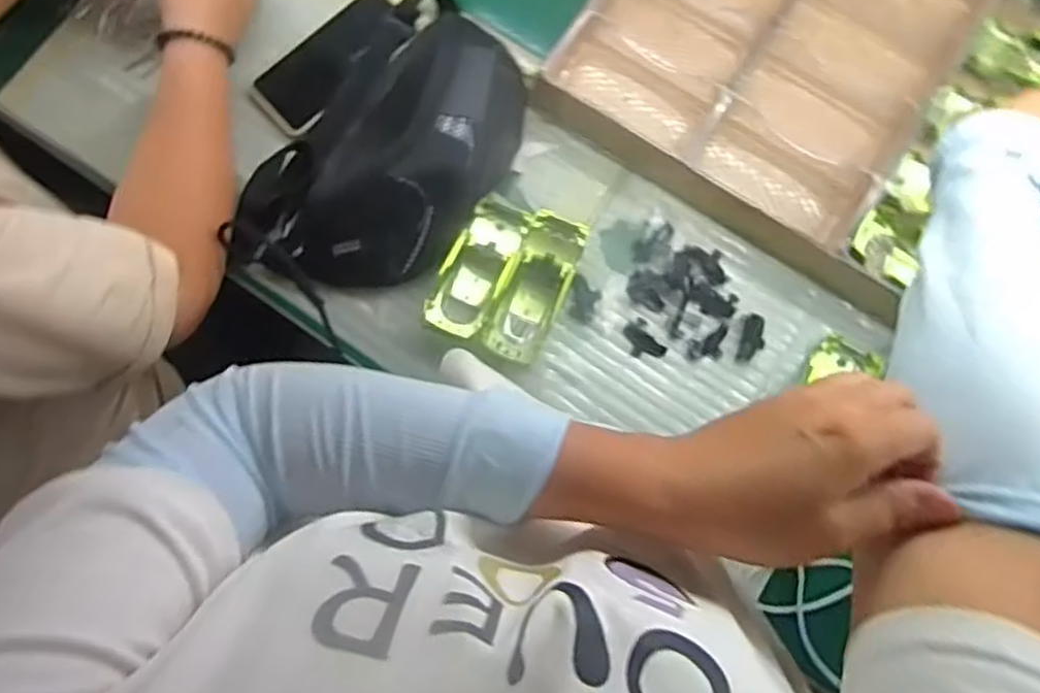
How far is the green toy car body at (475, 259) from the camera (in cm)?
66.0
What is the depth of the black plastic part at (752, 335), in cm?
65.8
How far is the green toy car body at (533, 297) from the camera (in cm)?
65.2
